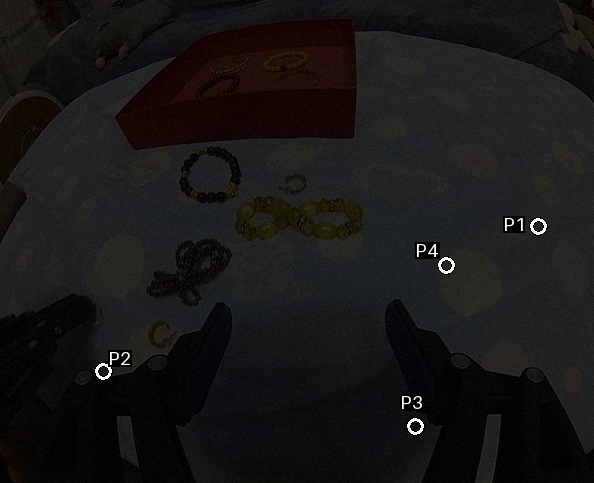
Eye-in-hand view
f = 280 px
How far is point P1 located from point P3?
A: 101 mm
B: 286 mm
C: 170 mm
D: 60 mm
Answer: C: 170 mm
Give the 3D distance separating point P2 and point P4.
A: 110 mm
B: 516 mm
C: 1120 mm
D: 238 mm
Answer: D: 238 mm
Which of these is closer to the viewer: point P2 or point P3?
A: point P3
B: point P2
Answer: A: point P3
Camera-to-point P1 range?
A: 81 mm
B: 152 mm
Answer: B: 152 mm
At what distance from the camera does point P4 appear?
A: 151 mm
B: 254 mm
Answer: A: 151 mm
